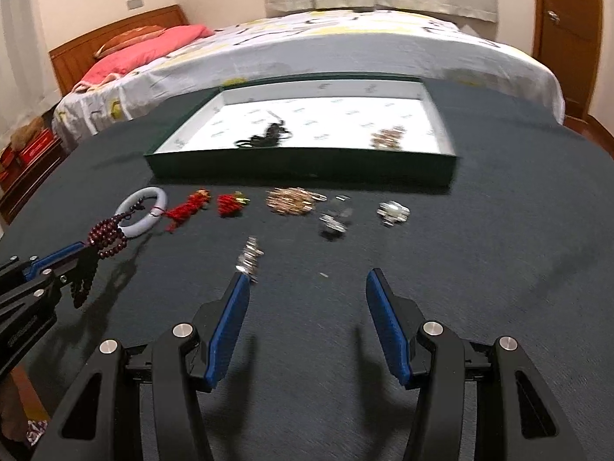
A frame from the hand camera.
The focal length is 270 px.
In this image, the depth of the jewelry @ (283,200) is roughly 22.4 centimeters.
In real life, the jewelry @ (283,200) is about 5.0 centimeters long.
